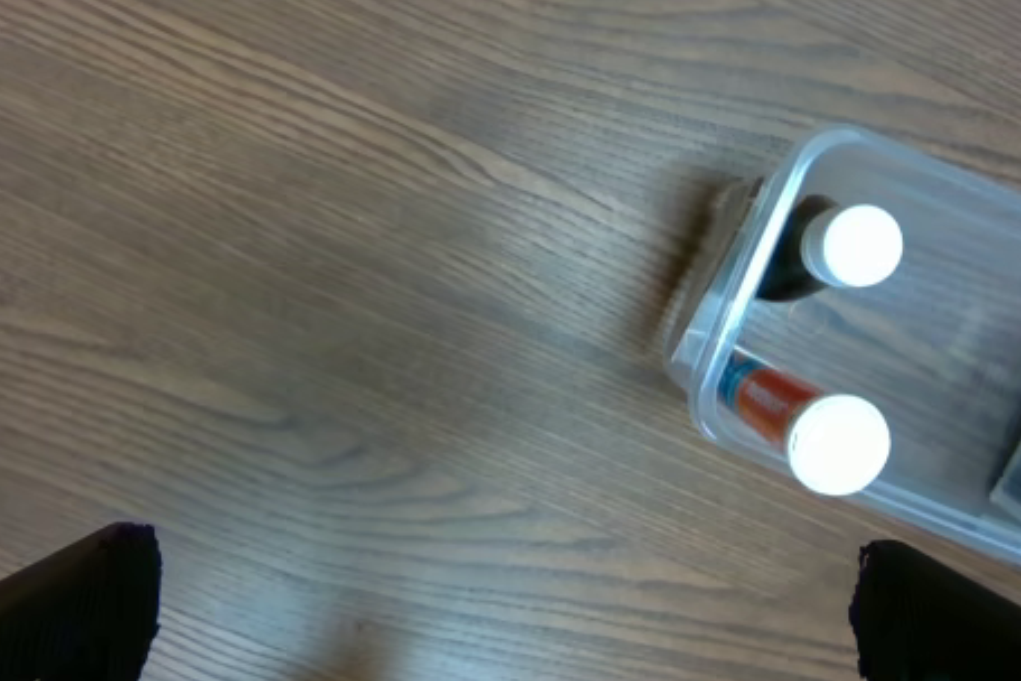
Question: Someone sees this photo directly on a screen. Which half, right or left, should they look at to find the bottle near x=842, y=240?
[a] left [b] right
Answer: b

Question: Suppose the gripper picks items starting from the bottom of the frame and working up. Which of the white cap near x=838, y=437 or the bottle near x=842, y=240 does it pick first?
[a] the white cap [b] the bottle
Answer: a

